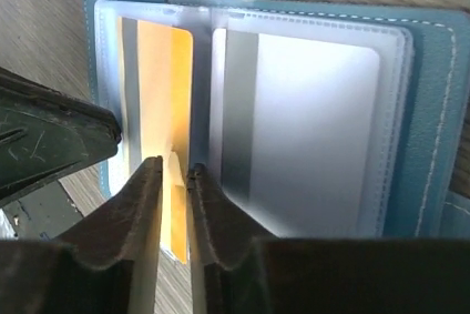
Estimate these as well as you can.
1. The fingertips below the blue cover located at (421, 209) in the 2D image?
Nope
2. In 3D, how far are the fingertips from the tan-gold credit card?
4.2 centimetres
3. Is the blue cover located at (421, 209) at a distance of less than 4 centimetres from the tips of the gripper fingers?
Nope
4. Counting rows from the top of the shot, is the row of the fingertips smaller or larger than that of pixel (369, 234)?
Smaller
